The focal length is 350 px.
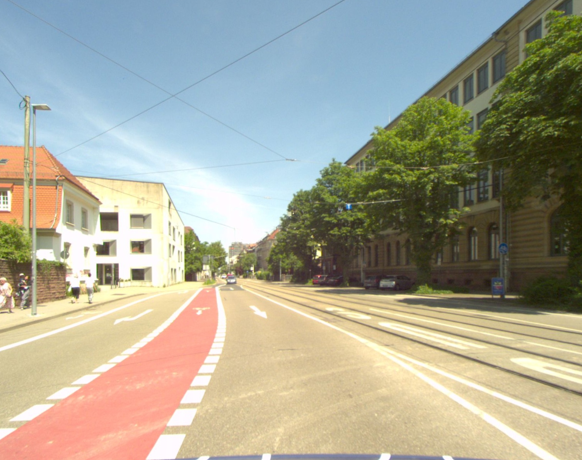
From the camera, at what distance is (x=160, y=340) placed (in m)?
8.98

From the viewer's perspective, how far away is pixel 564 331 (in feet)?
33.7

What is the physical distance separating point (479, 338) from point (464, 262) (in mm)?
24639

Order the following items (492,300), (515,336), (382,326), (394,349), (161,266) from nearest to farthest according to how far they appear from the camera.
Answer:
(394,349), (515,336), (382,326), (492,300), (161,266)

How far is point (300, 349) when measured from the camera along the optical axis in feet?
25.9

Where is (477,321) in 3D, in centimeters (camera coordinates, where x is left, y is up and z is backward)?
(-617, -309, -1189)

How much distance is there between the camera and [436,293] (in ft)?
84.4

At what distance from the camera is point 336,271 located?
66694 millimetres

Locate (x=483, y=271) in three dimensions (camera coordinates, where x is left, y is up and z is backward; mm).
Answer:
(-15252, -3402, -29080)

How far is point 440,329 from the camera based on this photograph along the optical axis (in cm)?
1049

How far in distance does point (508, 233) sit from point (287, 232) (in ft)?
113

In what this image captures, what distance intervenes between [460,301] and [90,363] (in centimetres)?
2088

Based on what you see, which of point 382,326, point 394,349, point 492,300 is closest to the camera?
point 394,349

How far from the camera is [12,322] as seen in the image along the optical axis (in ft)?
39.7

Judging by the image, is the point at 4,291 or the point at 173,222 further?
the point at 173,222

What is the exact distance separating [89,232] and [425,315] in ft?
88.5

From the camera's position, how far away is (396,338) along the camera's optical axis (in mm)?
8993

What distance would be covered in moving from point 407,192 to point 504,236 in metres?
7.63

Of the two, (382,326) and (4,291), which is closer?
(382,326)

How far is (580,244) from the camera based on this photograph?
1607 cm

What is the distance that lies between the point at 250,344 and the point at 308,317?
5.35m

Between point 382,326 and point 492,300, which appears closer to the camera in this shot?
point 382,326

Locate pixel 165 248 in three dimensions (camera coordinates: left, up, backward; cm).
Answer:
(1679, -244, -4597)
